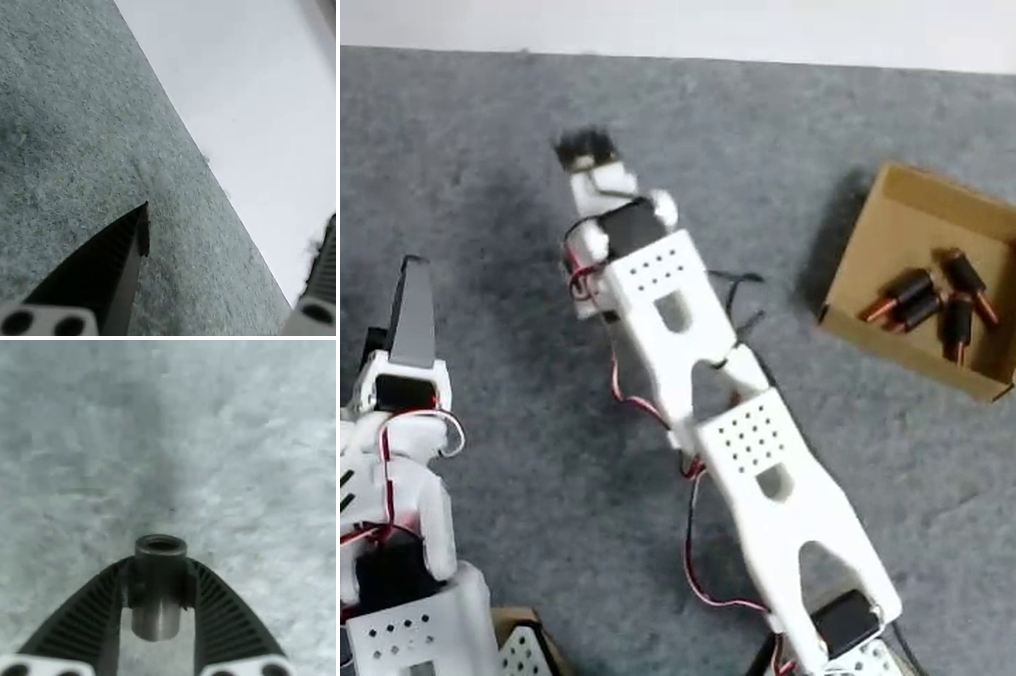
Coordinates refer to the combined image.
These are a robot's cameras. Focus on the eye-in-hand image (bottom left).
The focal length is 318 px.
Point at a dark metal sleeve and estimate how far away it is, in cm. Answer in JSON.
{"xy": [159, 584], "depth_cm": 11.0}
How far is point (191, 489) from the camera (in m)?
0.14
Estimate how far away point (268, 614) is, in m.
0.15
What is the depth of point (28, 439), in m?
0.14
